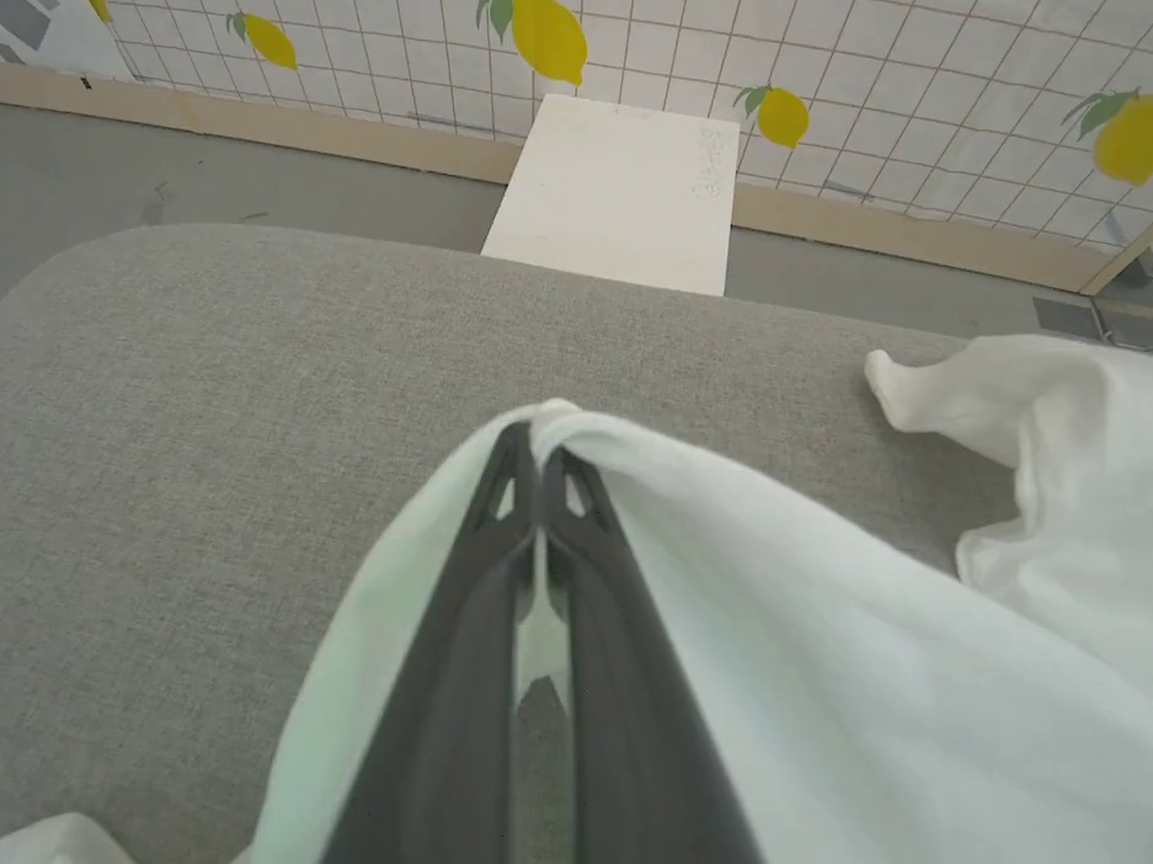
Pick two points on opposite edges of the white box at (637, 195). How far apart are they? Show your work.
True size ≈ 21.2 cm
Endpoints: (512, 175), (731, 210)
Apparent size = √((731 − 512)² + (210 − 175)²) = 222 px
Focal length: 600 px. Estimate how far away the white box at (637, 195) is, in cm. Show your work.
Depth = focal length × true size ÷ apparent size = 600 × 21.2 ÷ 222 = 57.3 cm
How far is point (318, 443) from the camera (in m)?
0.203
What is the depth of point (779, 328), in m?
0.235
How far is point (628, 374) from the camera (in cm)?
21.7
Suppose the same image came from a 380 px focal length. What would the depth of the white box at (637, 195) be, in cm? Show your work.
Depth = focal length × true size ÷ apparent size = 380 × 21.2 ÷ 222 = 36.3 cm
